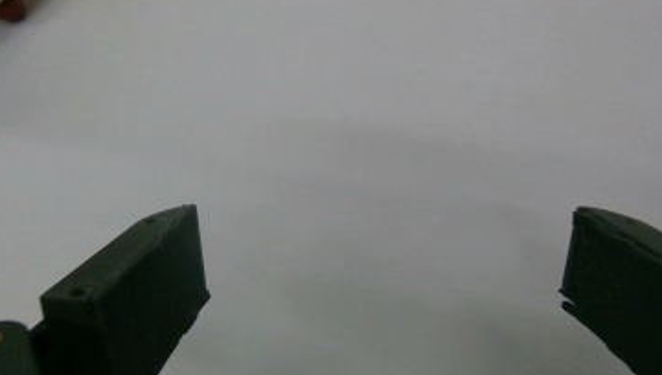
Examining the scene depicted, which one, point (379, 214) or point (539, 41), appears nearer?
point (379, 214)

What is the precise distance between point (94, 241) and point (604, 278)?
159 mm

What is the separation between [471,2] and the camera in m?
0.202

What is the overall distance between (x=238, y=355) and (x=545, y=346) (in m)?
0.091

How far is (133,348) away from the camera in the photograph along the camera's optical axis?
0.067 meters

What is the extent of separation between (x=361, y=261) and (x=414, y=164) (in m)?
0.044

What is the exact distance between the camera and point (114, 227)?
0.152m

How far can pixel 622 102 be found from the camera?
0.517 feet

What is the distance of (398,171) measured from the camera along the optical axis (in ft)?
0.496

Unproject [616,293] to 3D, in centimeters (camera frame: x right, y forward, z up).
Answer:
(5.5, 7.4, -2.0)

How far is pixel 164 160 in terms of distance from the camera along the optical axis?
16.7cm

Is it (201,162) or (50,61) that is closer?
(201,162)

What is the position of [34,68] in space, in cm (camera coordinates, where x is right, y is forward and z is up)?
(-14.9, 20.8, 6.0)

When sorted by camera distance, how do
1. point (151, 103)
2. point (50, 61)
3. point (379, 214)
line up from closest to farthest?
1. point (379, 214)
2. point (151, 103)
3. point (50, 61)

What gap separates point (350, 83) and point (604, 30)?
123 mm

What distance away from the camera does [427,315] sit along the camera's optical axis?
12.1 cm

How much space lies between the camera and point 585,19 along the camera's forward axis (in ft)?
0.615

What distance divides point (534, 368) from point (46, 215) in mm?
179

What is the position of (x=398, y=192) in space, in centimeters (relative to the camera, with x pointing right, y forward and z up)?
(2.5, 14.6, -0.2)

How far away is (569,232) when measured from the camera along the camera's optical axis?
5.15 inches

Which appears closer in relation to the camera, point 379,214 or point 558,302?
point 558,302

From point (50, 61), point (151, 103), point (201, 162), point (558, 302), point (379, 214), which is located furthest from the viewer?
point (50, 61)

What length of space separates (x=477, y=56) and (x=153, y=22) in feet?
0.554
